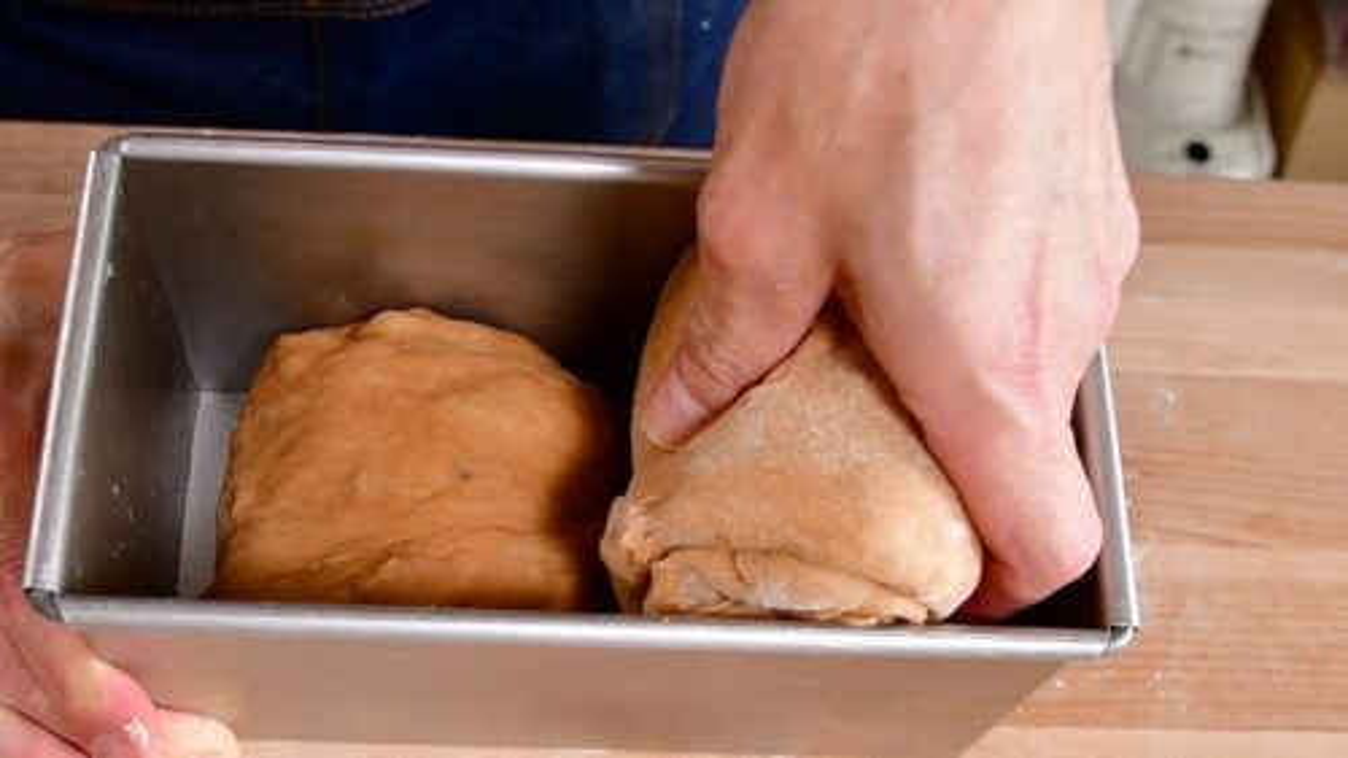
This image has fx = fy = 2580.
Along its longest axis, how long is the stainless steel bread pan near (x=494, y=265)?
Approx. 21.6 centimetres

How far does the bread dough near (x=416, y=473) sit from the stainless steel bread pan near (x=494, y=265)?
Approx. 5.8 centimetres

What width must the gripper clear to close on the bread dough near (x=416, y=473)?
Approx. 8.0 centimetres

